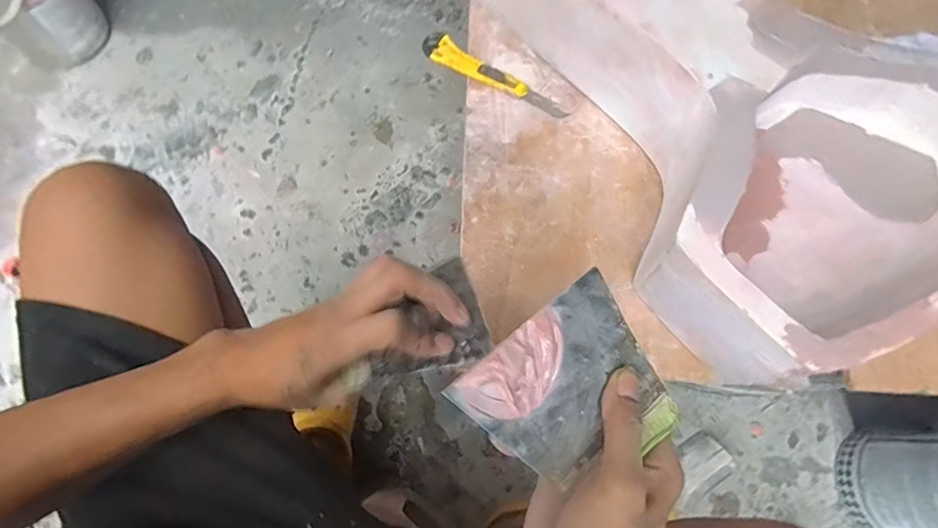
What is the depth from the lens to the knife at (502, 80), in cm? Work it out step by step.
Opposite edges: (428, 35), (558, 118)
Real size parallel to the image plane ≈ 19.1 cm
Size in pixels = √((558 - 428)² + (118 - 35)²) = 154 px
Focal length ≈ 490 px
Distance from the camera = focal length × real size / size in pixels = 490 × 19.1 / 154 = 60.8 cm
